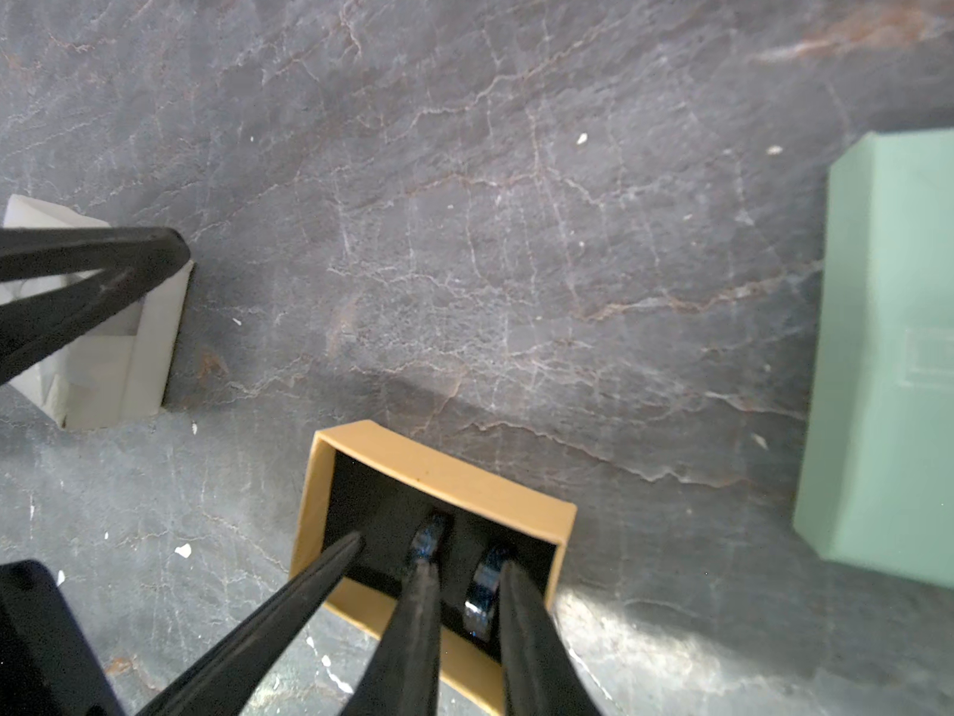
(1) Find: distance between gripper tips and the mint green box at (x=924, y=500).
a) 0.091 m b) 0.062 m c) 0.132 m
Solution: a
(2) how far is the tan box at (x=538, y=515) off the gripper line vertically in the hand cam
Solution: Up by 0.008 m.
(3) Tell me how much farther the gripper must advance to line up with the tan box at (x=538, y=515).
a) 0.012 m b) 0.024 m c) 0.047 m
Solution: a
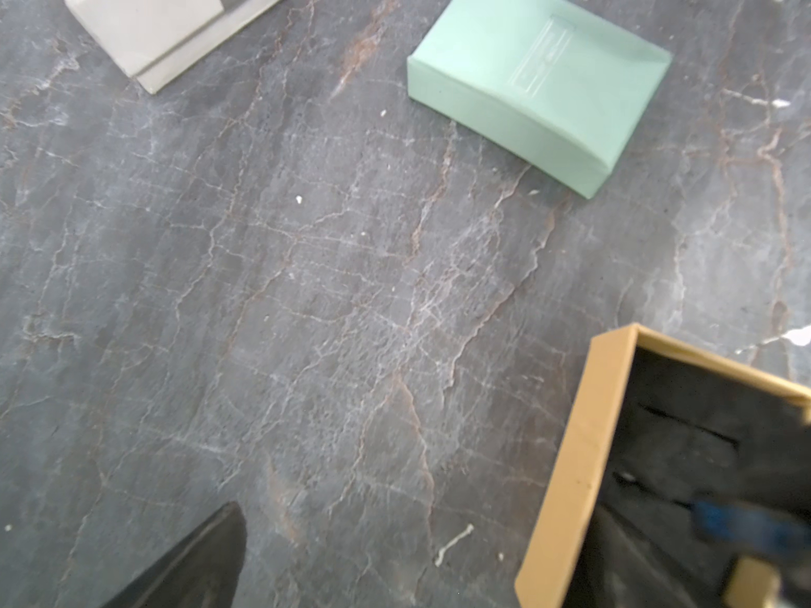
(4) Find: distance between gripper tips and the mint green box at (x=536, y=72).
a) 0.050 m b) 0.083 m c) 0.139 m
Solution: c
